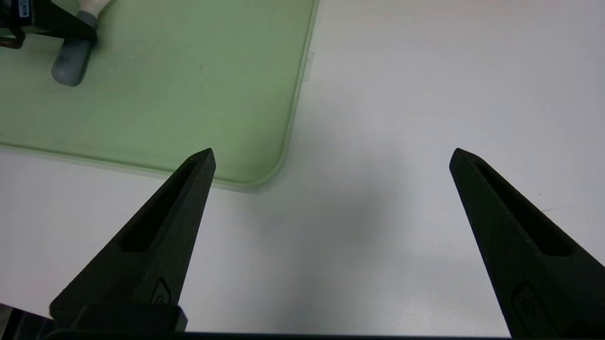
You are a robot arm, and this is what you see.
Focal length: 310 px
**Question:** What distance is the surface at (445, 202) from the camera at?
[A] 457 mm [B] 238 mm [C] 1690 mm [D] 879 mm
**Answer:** [B]

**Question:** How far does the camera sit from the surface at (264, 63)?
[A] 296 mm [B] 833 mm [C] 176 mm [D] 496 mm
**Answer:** [A]

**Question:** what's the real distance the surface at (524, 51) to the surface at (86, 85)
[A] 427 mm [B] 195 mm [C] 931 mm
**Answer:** [A]

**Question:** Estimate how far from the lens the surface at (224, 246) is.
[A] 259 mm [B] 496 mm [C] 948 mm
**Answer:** [A]

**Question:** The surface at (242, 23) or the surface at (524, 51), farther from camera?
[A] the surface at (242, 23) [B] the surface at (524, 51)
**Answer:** [A]

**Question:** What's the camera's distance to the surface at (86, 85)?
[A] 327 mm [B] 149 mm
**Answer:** [A]

